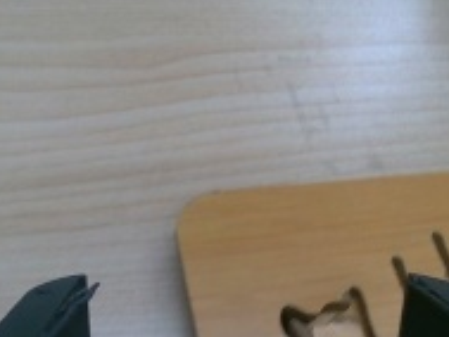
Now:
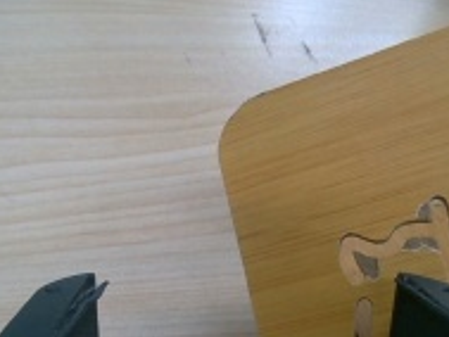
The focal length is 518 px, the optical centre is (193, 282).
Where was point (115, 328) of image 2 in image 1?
hidden
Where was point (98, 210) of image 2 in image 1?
[37, 185]
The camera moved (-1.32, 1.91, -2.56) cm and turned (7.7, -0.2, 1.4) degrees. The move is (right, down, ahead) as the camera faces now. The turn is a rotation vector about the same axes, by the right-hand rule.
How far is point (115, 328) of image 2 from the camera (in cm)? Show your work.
Same point in image 1: hidden, so can't triangulate
Depth ≈ 15.8 cm
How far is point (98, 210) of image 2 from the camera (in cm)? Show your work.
Same point in image 1: (37, 185)
Lens distortion: small
With the camera's turn undone = (37, 185) rotated by (-7.7, 0.2, -1.4) degrees = (40, 259)
Parallax in x = 40 − 98 = -58 px
Pixels from centre = 40 − 193 = -153 px
Depth = (focal length × move right − pixels from centre × move ahead) / parallax = (518 × (-1.32) − (-153) × (-2.56)) / (-58) = (-683.76 − 391.68) / (-58) = -1075.44 / (-58) = 18.5 cm
